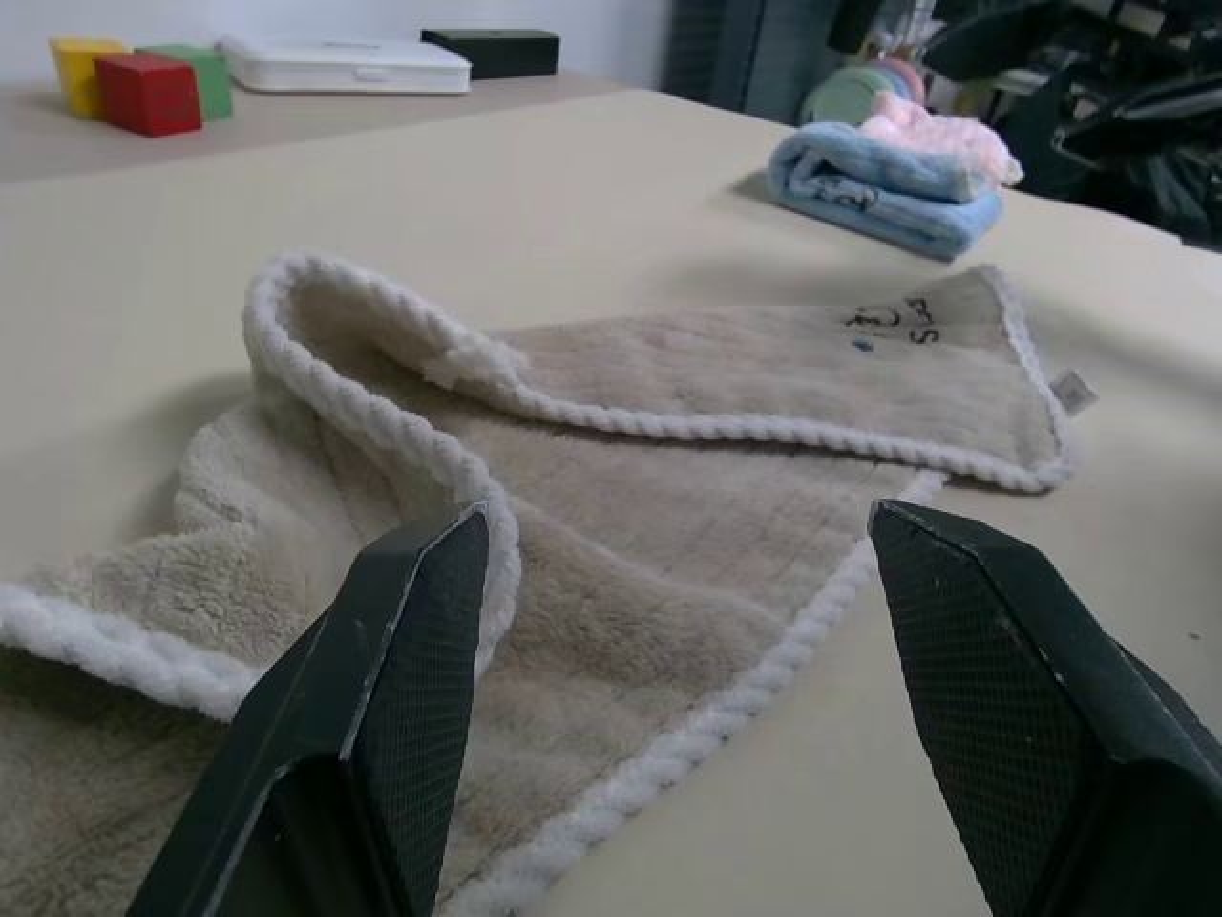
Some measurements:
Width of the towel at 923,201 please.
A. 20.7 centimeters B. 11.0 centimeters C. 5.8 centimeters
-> C. 5.8 centimeters
